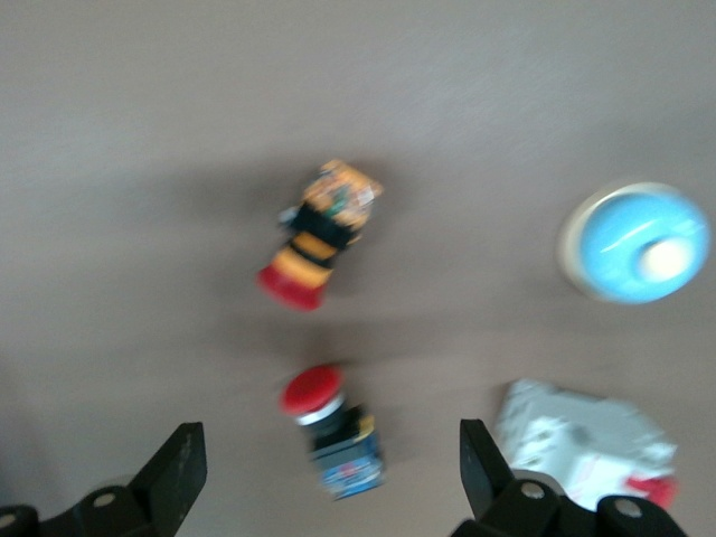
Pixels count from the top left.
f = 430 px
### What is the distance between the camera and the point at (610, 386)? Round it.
Close to 11 inches.

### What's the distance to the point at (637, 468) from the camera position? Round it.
Depth: 8 inches.

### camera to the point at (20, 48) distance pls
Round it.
9 inches from the camera.

